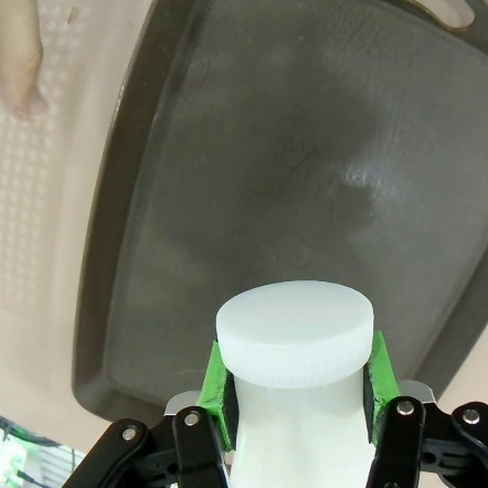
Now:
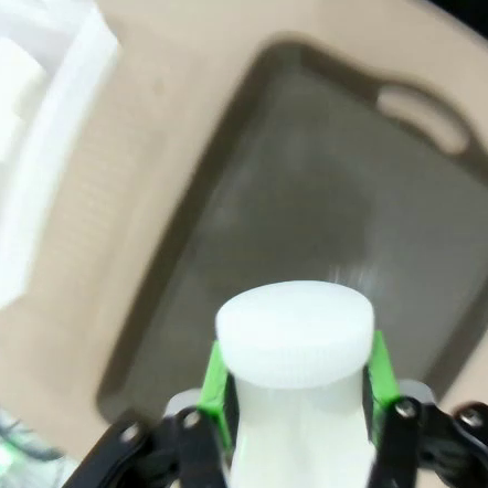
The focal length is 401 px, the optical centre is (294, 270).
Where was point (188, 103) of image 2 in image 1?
[104, 18]
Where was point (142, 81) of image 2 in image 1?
[48, 8]
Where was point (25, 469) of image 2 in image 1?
[40, 457]
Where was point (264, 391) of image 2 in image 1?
moved
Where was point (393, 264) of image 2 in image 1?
[398, 174]
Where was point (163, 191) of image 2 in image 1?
[93, 132]
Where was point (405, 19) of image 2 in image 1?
out of view
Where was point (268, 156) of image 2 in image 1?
[214, 60]
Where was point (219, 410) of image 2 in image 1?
on the gripper
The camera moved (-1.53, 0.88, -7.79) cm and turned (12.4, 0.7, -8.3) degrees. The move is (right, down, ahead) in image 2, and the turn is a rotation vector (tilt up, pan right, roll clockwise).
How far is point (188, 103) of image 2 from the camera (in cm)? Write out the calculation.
In image 1: (104, 18)
Lens distortion: too large to triangulate
Estimated depth ≈ 31.7 cm
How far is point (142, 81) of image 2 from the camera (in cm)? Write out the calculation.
In image 1: (48, 8)
Lens distortion: too large to triangulate
Estimated depth ≈ 31.2 cm
